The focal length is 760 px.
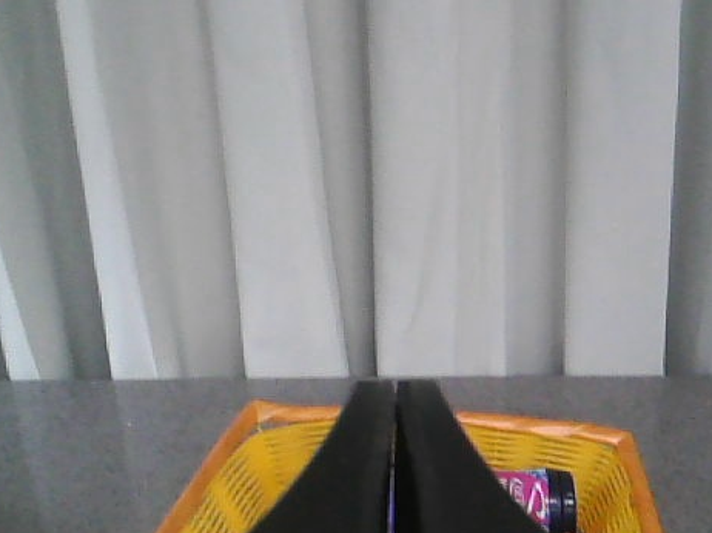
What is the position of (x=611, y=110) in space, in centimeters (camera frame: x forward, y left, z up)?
(63.1, -21.5, 13.2)

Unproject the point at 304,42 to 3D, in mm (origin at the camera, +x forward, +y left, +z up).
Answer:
(649, 44, 192)

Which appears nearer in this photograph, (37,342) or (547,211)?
(547,211)

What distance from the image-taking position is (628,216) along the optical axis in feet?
2.170

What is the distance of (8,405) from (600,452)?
1.769 feet

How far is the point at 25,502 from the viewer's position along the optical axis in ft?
1.981

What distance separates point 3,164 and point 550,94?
50.0cm

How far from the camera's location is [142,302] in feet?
2.449

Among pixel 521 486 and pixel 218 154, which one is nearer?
pixel 521 486

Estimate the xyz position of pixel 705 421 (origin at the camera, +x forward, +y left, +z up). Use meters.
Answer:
(0.653, -0.304, -0.135)

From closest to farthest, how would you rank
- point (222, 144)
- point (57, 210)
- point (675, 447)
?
point (675, 447) < point (222, 144) < point (57, 210)

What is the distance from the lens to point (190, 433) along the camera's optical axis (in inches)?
26.43

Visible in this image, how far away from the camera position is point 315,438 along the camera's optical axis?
572mm

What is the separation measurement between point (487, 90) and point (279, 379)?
0.339 m

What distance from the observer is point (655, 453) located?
0.616 metres

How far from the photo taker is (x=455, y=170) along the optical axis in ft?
2.181

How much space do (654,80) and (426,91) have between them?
188mm

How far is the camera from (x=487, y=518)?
0.242 feet

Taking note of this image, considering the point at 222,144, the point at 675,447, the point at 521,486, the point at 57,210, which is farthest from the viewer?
the point at 57,210

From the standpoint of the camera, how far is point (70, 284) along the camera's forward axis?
30.78 inches

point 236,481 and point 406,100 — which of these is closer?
point 236,481

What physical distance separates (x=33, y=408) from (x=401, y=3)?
49.7 cm

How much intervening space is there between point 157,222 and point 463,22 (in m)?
0.341
